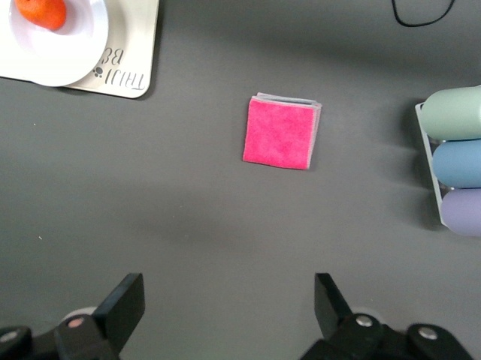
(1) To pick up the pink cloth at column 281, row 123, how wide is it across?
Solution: 12.1 centimetres wide.
